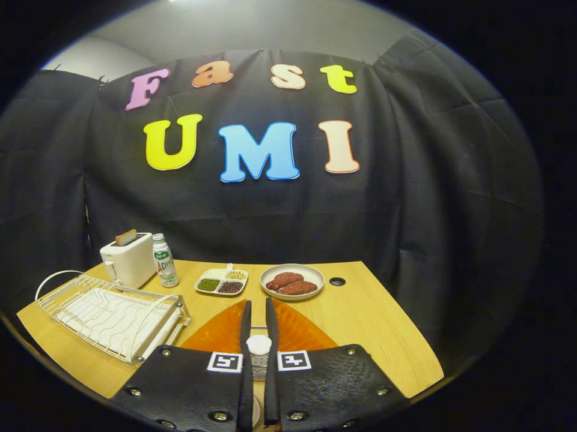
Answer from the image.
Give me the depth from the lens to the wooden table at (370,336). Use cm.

approx. 32.3 cm

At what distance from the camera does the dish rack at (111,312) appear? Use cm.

approx. 29.2 cm

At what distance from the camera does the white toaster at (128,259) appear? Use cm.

approx. 42.1 cm

